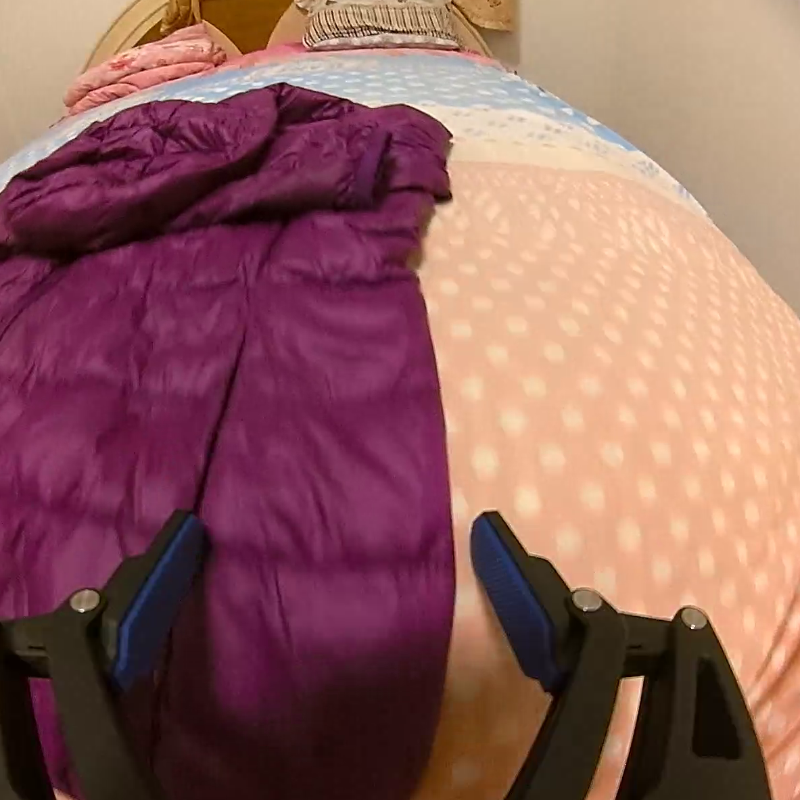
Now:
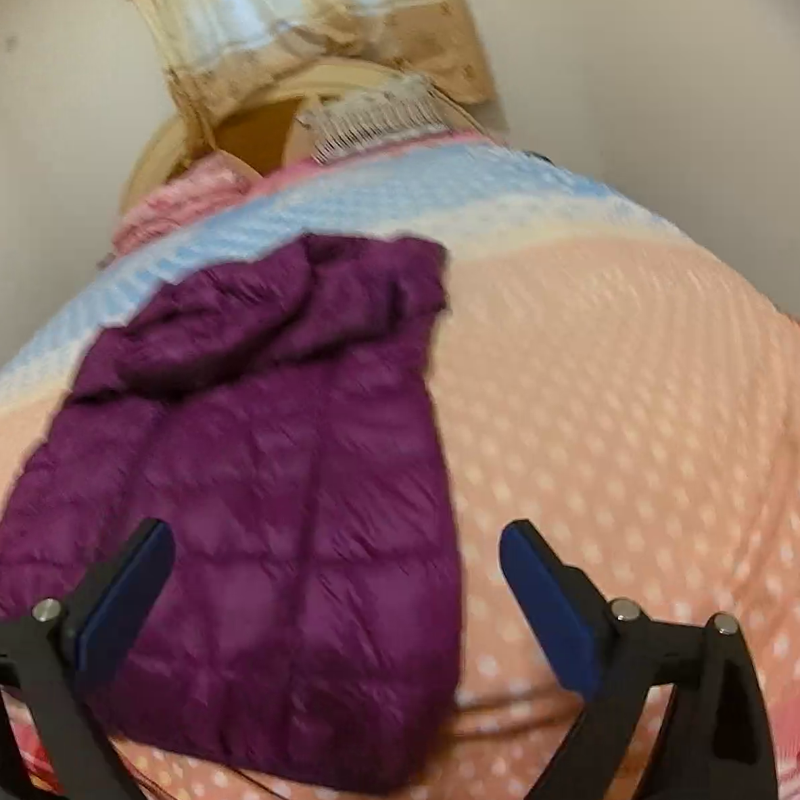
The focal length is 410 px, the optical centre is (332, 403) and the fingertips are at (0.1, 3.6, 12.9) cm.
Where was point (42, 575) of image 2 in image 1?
out of view
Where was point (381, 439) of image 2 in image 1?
[340, 352]
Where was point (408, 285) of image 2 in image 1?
[402, 152]
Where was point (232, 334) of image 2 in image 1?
[154, 180]
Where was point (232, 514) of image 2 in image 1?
[91, 438]
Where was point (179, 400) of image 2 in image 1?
[72, 261]
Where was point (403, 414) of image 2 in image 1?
[379, 319]
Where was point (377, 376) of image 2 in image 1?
[346, 257]
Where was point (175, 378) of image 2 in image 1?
[67, 229]
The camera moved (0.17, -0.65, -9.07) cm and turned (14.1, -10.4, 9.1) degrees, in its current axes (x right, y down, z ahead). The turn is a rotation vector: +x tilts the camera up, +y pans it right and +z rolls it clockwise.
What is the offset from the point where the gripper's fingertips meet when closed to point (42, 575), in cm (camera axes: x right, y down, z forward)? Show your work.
Match in image 1: out of view, so can't triangulate
Depth ≈ 22.6 cm
Right of the camera ≈ -21.3 cm
Down from the camera ≈ 12.6 cm
Offset = (right, down, depth) − fingertips = (-21.3, 12.6, 22.6) − (0.1, 3.6, 12.9) = (-21.4, 9.0, 9.7) cm
Between the fingers? no
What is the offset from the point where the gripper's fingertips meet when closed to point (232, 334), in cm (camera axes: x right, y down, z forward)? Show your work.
Match in image 1: (154, 180)
Lens distortion: too large to triangulate
Depth ≈ 32.7 cm
Right of the camera ≈ -8.2 cm
Down from the camera ≈ -5.7 cm
Offset = (right, down, depth) − fingertips = (-8.2, -5.7, 32.7) − (0.1, 3.6, 12.9) = (-8.3, -9.3, 19.8) cm
Between the fingers? no
